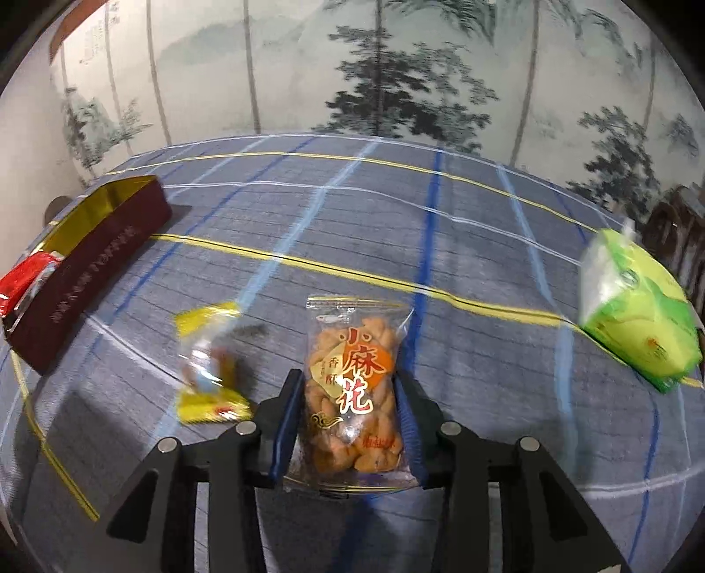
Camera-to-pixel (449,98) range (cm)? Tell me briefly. It's roughly 61.8 cm from the lens.
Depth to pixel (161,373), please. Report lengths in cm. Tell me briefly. About 12.7 cm.
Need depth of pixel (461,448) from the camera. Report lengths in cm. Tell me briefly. 6.5 cm or so.
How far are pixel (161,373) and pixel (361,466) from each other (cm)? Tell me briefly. ~12.1 cm
